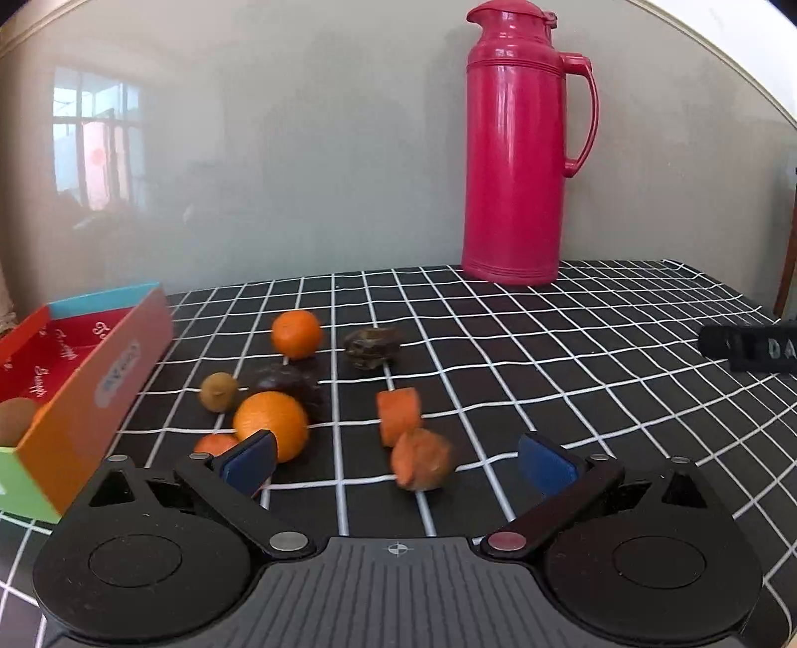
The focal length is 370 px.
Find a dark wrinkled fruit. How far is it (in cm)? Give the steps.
Location: (372, 345)
Opposite edges: (344, 350), (399, 347)
Apparent size = √((399 − 344)² + (350 − 347)²) = 55 px
Physical size ≈ 4.1 cm
Distance = focal length × physical size / apparent size = 370 × 4.1 / 55 = 27.6 cm
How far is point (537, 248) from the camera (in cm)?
42.5
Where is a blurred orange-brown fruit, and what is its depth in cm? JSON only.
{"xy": [421, 460], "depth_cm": 16.5}
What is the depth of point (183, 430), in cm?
20.9
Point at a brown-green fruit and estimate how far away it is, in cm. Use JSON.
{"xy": [219, 392], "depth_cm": 21.8}
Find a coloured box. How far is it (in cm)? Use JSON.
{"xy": [95, 389], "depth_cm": 17.8}
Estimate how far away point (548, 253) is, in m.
0.434
